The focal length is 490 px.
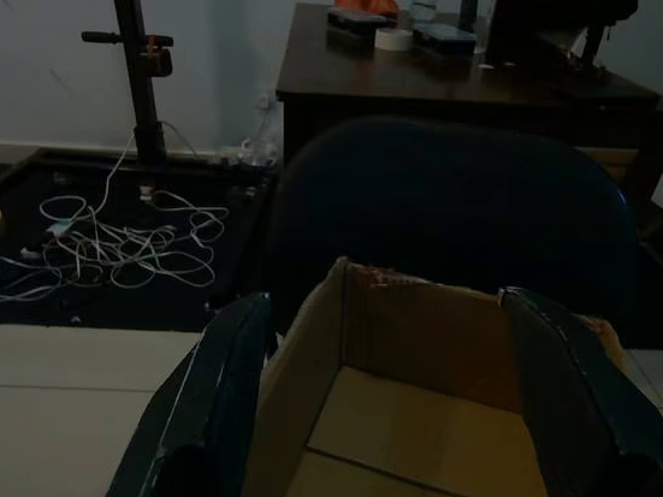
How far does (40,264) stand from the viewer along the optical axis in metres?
1.411

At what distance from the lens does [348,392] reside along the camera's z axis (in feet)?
2.043

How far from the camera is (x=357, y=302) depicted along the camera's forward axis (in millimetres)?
589

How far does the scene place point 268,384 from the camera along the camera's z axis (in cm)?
42.5

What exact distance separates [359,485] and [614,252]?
372mm

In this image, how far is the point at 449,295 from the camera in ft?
1.797

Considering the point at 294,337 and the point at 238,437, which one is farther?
the point at 294,337

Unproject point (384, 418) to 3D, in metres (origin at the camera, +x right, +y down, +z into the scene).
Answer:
(0.064, 0.204, 0.596)

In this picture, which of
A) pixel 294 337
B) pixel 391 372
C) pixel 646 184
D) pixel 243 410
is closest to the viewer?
pixel 243 410

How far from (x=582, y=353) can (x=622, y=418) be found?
1.3 cm

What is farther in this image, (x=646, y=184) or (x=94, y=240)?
(x=94, y=240)

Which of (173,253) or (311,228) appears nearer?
(311,228)

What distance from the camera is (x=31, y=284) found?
52.99 inches

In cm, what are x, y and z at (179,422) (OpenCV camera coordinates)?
(-2.1, 2.4, 7.0)

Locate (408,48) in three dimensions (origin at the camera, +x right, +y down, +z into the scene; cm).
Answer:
(16.7, -43.0, 104.4)

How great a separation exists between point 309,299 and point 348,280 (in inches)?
3.24

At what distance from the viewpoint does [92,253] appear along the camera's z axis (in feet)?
4.807

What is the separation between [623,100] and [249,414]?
0.909 metres

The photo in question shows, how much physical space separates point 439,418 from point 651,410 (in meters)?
0.567

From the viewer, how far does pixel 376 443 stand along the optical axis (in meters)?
0.568

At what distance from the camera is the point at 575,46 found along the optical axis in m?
1.184

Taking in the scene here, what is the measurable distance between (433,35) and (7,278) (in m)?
1.258

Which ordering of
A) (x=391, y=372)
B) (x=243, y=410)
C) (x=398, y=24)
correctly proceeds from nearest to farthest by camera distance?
(x=243, y=410), (x=391, y=372), (x=398, y=24)
